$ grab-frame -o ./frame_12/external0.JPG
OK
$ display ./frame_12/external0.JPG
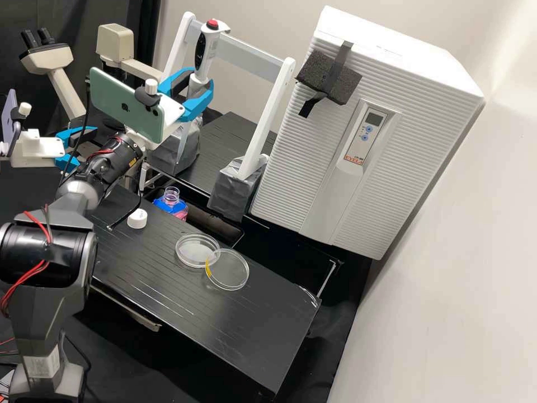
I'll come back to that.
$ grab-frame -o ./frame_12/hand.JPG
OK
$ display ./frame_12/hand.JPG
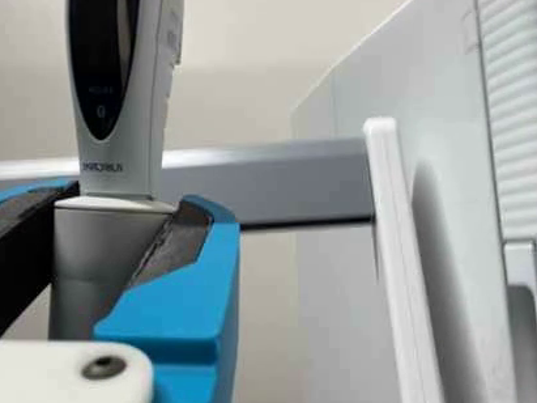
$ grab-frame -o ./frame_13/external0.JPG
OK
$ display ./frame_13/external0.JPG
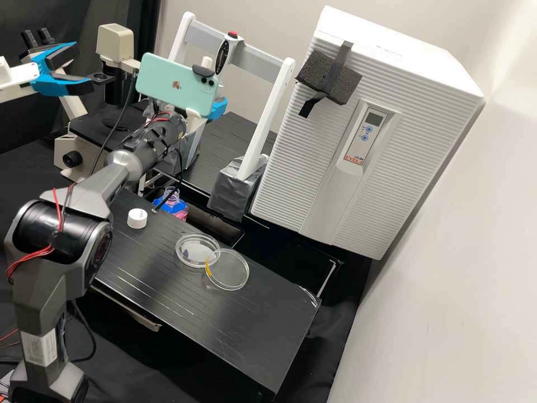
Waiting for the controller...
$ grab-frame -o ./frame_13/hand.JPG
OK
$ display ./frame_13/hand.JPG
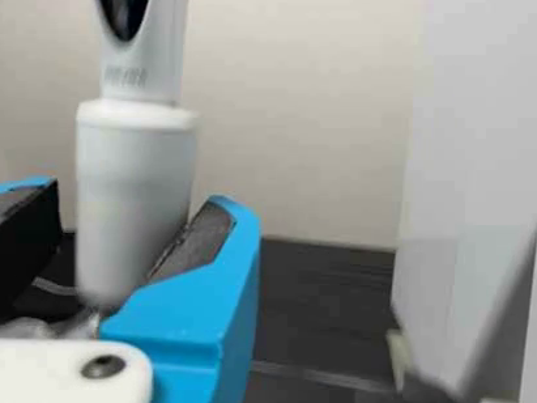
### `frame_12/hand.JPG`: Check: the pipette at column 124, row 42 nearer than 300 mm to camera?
yes

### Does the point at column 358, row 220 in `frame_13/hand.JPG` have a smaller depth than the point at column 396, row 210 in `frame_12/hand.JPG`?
no

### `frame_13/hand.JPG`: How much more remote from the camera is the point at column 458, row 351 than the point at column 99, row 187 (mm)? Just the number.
192

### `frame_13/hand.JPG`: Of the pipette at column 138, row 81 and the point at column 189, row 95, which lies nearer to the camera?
pipette at column 138, row 81

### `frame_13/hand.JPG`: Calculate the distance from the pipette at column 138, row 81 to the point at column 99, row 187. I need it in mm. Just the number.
32

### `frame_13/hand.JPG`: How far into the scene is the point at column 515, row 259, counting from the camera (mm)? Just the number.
269

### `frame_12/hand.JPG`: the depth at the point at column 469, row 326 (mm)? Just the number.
303

